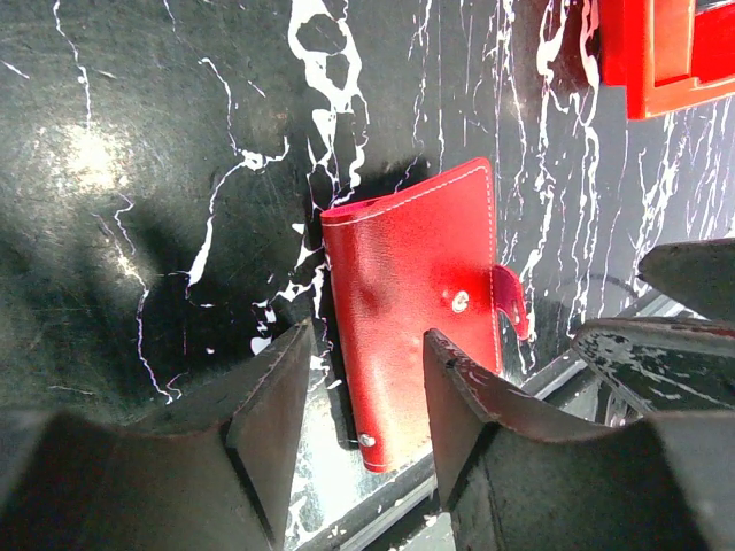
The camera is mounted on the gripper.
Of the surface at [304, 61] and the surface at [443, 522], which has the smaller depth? the surface at [304, 61]
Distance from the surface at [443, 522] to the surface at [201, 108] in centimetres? ~23.3 cm
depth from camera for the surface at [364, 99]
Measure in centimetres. ~14.8 cm
